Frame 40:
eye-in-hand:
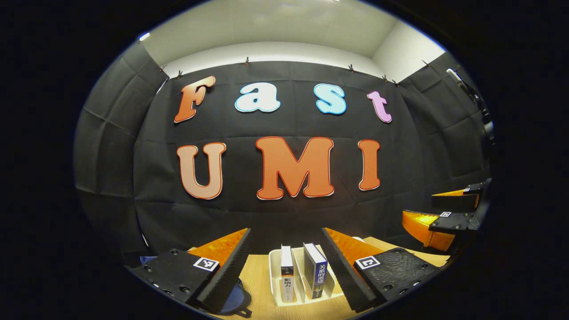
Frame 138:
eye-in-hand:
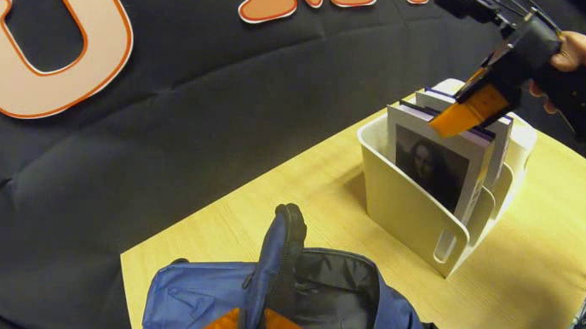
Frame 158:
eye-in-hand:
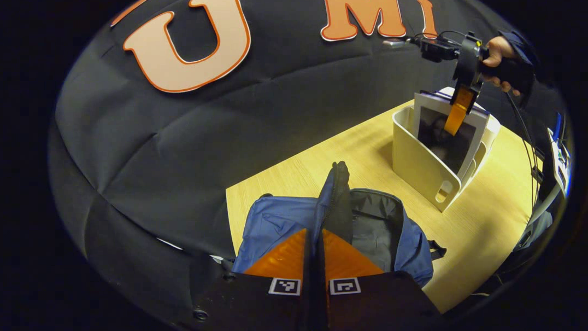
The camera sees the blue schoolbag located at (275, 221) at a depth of 355 mm.
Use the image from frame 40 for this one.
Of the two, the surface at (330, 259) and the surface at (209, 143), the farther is the surface at (209, 143).
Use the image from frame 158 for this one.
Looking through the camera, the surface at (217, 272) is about 582 mm away.
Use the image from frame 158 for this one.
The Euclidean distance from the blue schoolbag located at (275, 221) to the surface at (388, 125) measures 578 mm.
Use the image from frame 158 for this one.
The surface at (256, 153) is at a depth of 585 mm.
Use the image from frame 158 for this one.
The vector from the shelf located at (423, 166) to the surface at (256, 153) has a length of 502 mm.
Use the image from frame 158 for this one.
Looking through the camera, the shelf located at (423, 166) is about 317 mm away.
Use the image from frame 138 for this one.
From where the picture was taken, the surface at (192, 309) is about 305 mm away.
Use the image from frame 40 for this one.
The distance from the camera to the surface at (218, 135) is 659 mm.
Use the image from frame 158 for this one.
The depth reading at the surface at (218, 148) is 513 mm.
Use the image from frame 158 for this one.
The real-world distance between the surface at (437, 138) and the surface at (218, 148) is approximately 593 mm.
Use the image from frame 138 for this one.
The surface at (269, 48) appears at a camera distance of 484 mm.
